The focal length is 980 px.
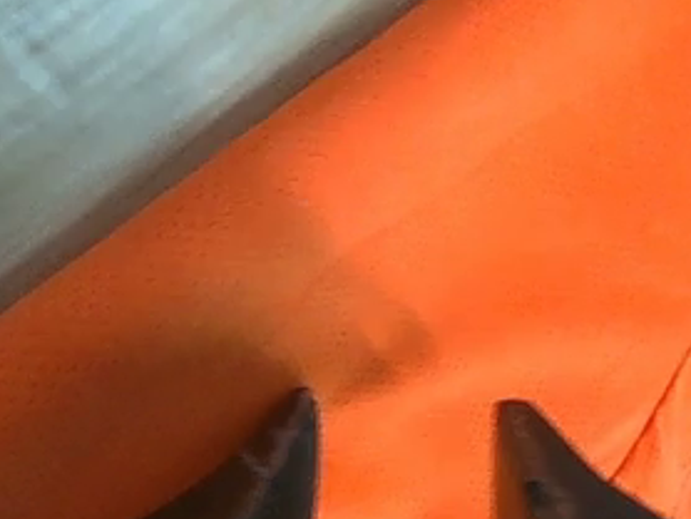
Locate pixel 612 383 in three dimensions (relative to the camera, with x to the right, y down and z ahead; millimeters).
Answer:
(55, 26, 197)

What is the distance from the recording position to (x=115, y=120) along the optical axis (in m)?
0.109

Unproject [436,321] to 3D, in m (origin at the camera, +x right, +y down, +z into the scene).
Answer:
(0.015, 0.010, 0.157)

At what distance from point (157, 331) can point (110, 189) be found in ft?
0.066

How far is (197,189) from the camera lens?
0.120 m

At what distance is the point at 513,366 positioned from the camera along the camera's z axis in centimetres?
17.3

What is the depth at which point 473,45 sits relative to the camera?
138mm

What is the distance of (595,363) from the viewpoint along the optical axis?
0.190m

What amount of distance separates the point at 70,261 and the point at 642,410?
139mm

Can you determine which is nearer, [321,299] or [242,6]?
[242,6]

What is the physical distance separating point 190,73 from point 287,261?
0.101 feet

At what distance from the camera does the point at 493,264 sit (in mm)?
162

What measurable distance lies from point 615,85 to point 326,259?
2.52 inches

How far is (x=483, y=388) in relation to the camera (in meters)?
0.170

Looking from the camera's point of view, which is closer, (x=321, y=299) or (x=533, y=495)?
(x=533, y=495)

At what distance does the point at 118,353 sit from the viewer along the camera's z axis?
0.121 metres

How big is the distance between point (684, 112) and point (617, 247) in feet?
0.093

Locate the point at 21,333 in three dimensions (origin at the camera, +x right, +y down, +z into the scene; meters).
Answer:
(-0.036, 0.008, 0.112)

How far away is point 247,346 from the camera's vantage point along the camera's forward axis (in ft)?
0.438

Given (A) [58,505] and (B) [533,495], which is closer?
(B) [533,495]

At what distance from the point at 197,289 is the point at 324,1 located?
0.039m
